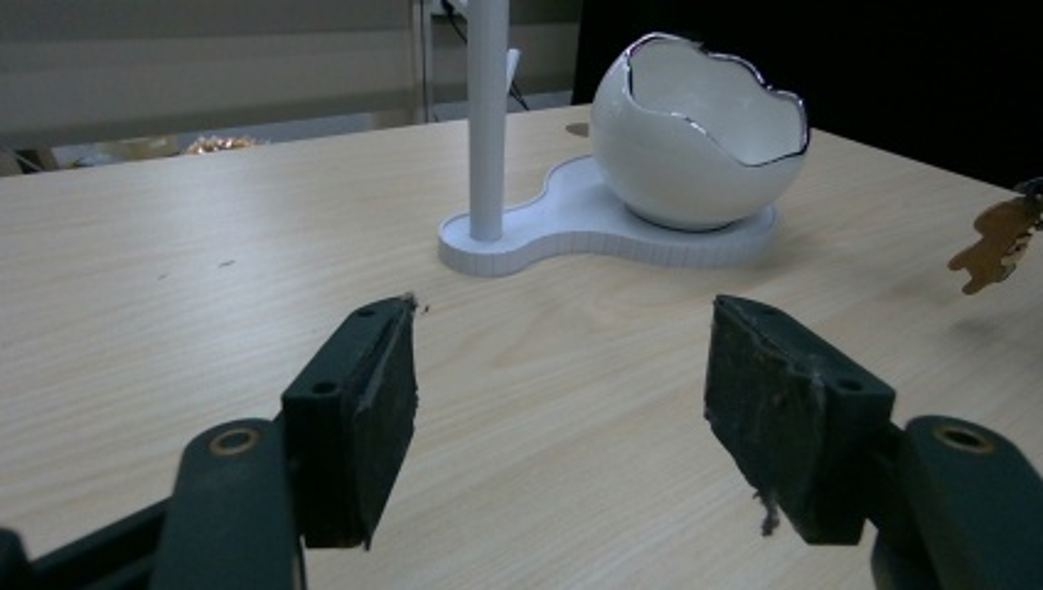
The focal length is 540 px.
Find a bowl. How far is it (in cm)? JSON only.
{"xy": [699, 136], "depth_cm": 28.5}
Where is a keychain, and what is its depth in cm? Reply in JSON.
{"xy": [1009, 222], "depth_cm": 26.6}
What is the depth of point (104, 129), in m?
1.301
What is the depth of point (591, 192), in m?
0.388
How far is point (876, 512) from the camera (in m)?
0.066
